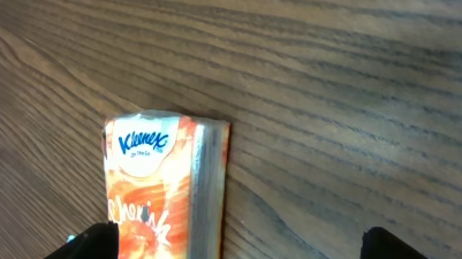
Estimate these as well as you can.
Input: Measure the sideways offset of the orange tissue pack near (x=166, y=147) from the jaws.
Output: Left: 3.0 centimeters
